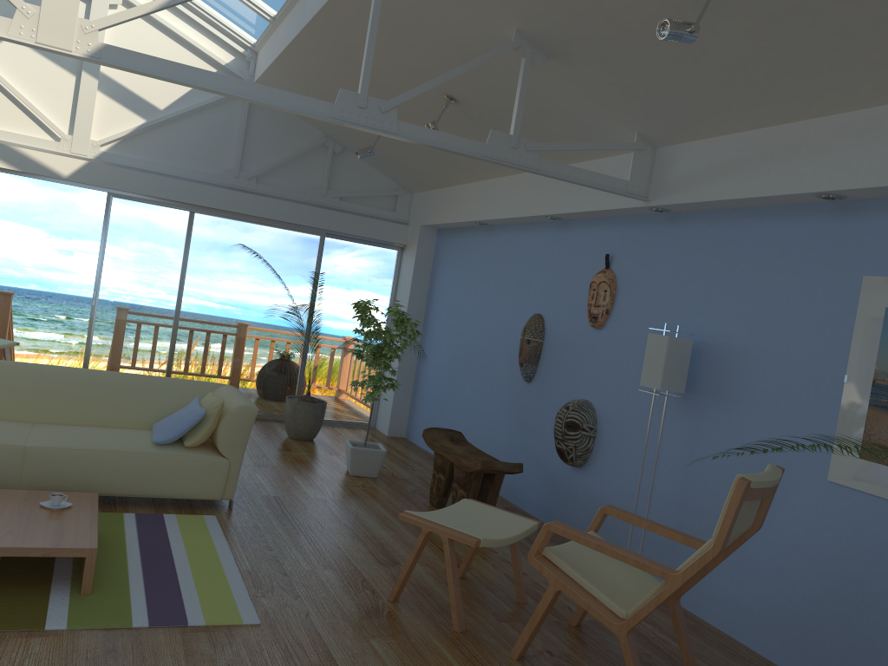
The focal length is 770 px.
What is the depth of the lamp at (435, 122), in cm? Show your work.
Opposite edges: (451, 96), (430, 129)
Actual size ≈ 27.9 cm
Size in the image = √((451 - 430)² + (129 - 96)²) = 39 px
Distance from the camera = focal length × actual size / size in the image = 770 × 27.9 / 39 = 550.8 cm
